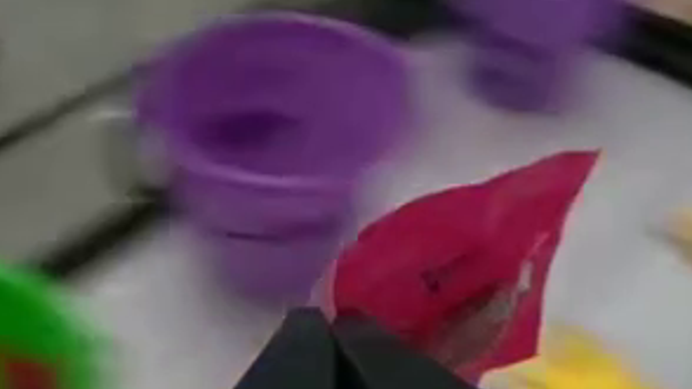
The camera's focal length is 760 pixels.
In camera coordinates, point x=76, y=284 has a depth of 19 inches.
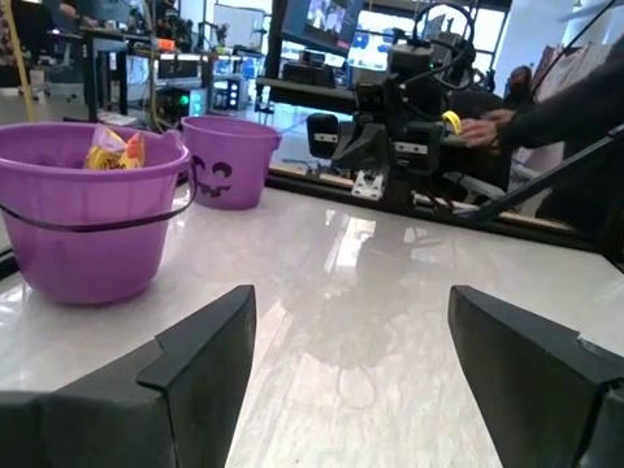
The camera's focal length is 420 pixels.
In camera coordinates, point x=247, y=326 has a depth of 4 inches.
